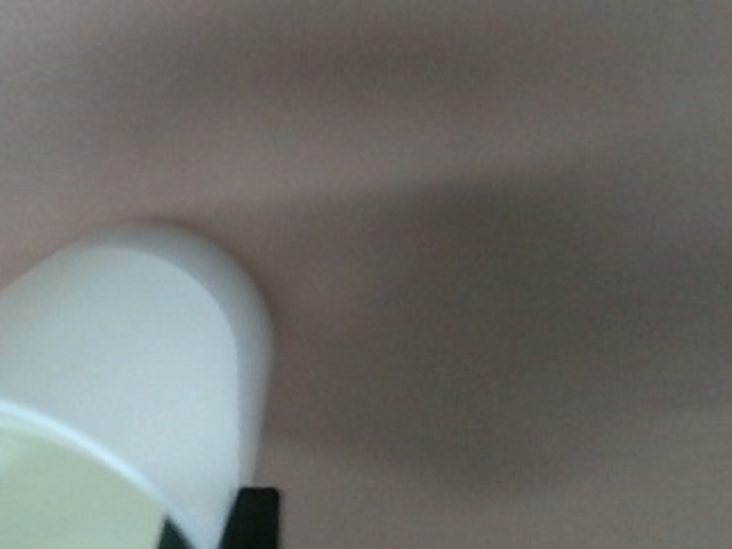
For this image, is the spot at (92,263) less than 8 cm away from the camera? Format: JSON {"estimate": false}
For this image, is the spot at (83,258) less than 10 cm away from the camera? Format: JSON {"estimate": false}
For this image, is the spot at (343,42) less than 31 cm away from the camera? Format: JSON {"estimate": true}
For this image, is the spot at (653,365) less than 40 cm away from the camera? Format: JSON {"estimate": true}
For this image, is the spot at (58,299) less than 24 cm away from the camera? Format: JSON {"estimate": true}
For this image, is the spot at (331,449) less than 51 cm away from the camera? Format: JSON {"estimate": true}
